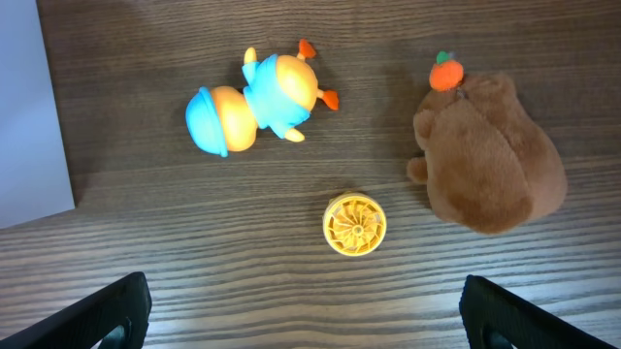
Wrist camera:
Determine the left-right offset of the yellow disc near (354, 217) from the fingertips. (in mm)
right 37
Distance from the end of the fingers to the brown plush near (490, 171), please. (in mm) Number only.
150
Please say whether the blue-and-orange duck toy near (227, 114) lies to the right of the robot's hand.
no
How far should the end effector advance along its axis to be level with the yellow disc near (354, 217) in mm? Number only.
142
Is the blue-and-orange duck toy near (227, 114) beyond where the jaws end up after a 200 millimeters advance along their pointing direction?
no
